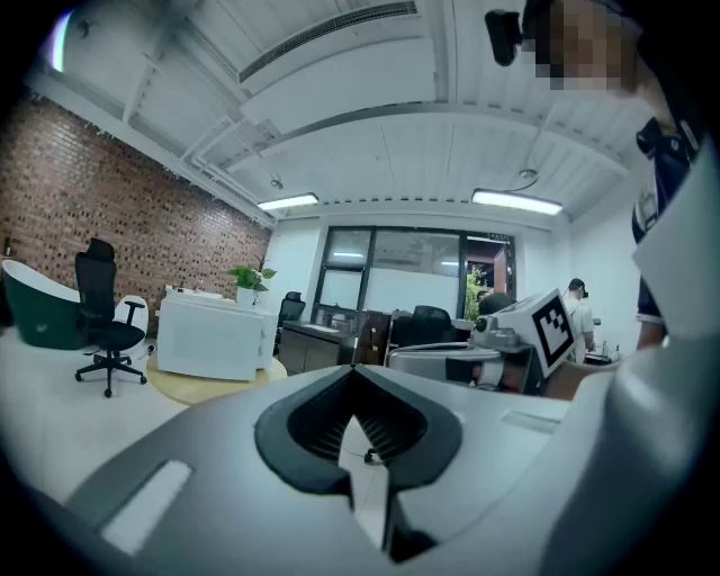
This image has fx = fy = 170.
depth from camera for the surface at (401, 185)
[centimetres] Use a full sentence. The z-distance from the camera to the surface at (401, 185) is 225.3 centimetres.
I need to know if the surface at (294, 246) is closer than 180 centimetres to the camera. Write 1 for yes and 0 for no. 0
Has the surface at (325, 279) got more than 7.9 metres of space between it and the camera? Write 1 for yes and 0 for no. 0
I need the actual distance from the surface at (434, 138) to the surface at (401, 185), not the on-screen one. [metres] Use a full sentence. The segment joining the surface at (434, 138) and the surface at (401, 185) has a length of 0.886 metres.
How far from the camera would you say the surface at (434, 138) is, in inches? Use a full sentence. Seen from the camera, the surface at (434, 138) lies at a depth of 54.8 inches.
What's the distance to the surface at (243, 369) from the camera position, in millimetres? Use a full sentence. The distance between the lens and the surface at (243, 369) is 530 millimetres.
